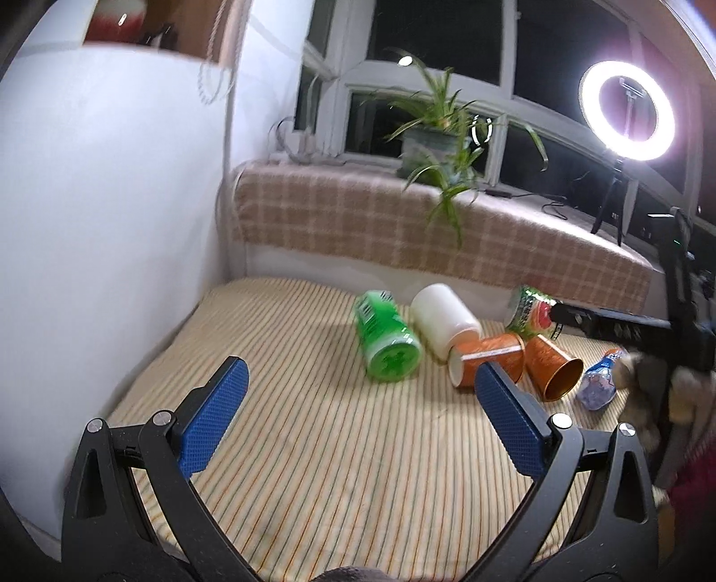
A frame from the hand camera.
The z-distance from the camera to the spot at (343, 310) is 430 mm.
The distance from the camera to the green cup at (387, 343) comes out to 290 mm.
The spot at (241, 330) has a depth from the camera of 352 mm.
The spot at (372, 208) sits 422 mm from the camera.
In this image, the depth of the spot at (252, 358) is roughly 311 mm.
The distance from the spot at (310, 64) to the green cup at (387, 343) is 832 mm.
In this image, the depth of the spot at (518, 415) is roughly 70 mm.
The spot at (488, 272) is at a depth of 438 mm.
